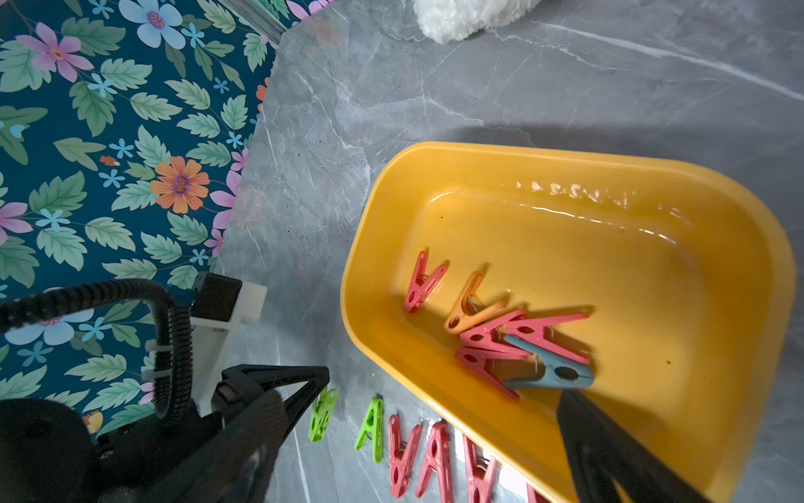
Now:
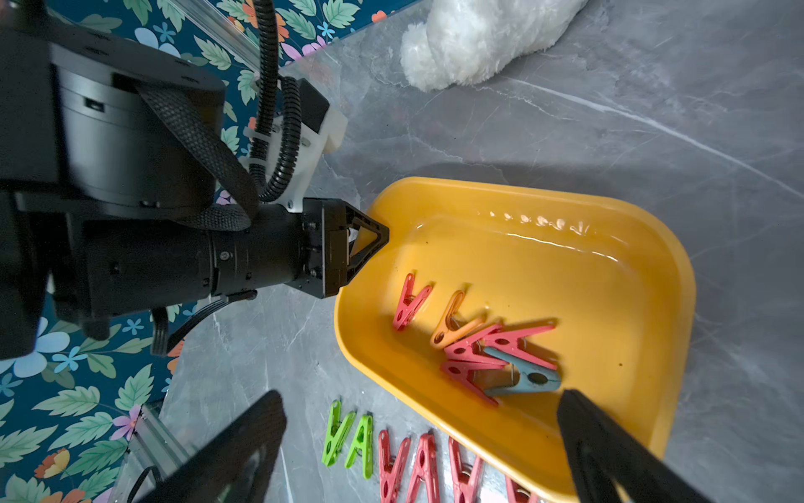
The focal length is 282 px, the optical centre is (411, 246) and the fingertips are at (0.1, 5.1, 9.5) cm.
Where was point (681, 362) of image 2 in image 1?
[769, 364]
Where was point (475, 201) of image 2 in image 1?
[497, 168]
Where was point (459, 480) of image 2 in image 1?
[473, 475]
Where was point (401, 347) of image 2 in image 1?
[413, 330]
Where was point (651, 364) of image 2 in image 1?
[711, 364]
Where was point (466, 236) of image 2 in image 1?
[486, 210]
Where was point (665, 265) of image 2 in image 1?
[743, 244]
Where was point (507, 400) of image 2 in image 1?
[530, 394]
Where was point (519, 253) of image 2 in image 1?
[547, 230]
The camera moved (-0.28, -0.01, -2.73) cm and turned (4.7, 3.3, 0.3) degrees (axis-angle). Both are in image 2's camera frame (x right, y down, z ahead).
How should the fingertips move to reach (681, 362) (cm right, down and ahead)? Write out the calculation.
Same point in image 1: (769, 364)
Lens distortion: small
Corrected for the turn = (769, 364) rotated by (-4.7, -3.3, -0.3) degrees = (742, 381)
Shift in x = 742 − 681 = 61 px
Pixels from centre = 742 − 411 = 331 px
Depth = (focal length × move right − pixels from centre × move ahead) ÷ shift = (282 × (-0.28) − 331 × (-2.73)) ÷ 61 = (-78.96 − (-903.63)) ÷ 61 = 824.67 ÷ 61 = 13.5 cm
Right of the camera ≈ 12.9 cm
Down from the camera ≈ 5.2 cm
From the fingertips = (right, down, depth) − fingertips = (12.9, 5.2, 13.5) − (0.1, 5.1, 9.5) = (12.8, 0.1, 4.0) cm
Between the fingers? no
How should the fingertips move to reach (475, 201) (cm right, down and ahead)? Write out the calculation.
Same point in image 1: (497, 168)
Lens distortion: small
Corrected for the turn = (497, 168) rotated by (-4.7, -3.3, -0.3) degrees = (478, 193)
Shift in y = 193 − 201 = -8 px, too small to triangulate
Depth by eye ≈ 24.2 cm
Right of the camera ≈ 5.5 cm
Down from the camera ≈ -3.6 cm
From the fingertips = (right, down, depth) − fingertips = (5.5, -3.6, 24.2) − (0.1, 5.1, 9.5) = (5.4, -8.7, 14.7) cm
Between the fingers? no
